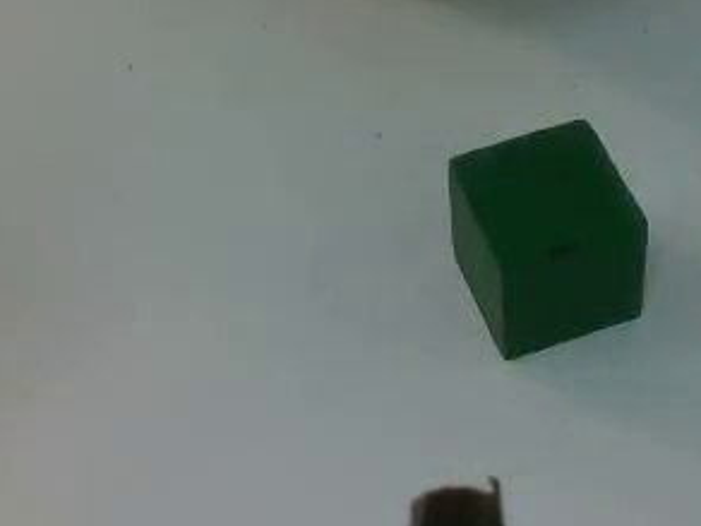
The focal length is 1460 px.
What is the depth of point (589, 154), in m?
0.460
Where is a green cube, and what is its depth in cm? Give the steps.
Location: (550, 231)
Edges: (517, 138), (583, 334)
Apparent span = √((583 - 517)² + (334 - 138)²) = 207 px
Real span ≈ 6.7 cm
Depth = focal length × real span / apparent span = 1460 × 6.7 / 207 = 47.3 cm
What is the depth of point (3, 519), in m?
0.443
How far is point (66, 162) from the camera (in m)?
0.540
